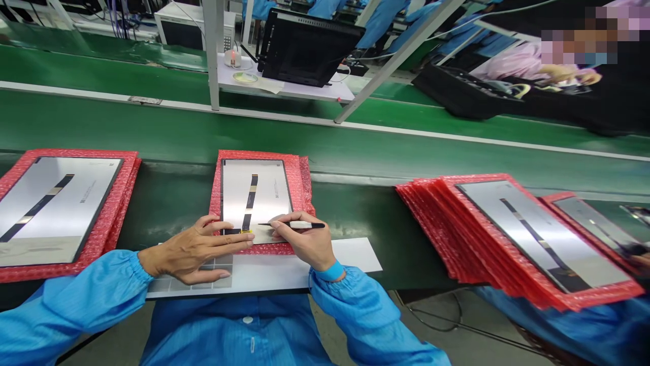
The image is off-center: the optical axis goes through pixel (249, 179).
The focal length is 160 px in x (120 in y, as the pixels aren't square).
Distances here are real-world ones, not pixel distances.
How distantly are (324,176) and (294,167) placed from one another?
122 mm

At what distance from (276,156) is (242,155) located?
0.276ft

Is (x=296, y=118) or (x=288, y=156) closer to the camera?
(x=288, y=156)

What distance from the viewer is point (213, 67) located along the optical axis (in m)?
0.422

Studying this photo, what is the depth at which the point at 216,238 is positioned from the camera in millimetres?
272

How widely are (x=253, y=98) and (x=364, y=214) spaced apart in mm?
798

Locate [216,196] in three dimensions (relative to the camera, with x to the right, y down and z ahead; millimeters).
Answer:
(-70, 47, 339)

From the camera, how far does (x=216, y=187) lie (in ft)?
1.128

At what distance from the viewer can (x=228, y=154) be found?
383 millimetres

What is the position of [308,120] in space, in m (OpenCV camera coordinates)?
(0.225, -0.298, 0.614)

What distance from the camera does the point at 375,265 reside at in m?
0.350

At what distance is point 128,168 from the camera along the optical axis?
1.086 feet

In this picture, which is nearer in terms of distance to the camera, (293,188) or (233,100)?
(293,188)

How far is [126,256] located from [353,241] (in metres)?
0.454

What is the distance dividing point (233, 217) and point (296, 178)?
0.187 metres

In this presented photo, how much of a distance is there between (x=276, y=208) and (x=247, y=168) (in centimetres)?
13.4

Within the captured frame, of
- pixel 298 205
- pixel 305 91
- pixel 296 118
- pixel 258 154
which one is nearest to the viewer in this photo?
pixel 298 205

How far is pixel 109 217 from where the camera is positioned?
27.3 cm

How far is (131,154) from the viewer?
34.8 cm

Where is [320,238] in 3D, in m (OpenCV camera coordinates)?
(0.112, 0.124, 0.254)

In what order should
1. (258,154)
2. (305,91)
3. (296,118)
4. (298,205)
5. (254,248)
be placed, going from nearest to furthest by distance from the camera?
(254,248), (298,205), (258,154), (305,91), (296,118)

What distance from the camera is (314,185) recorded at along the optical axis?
44.8 centimetres
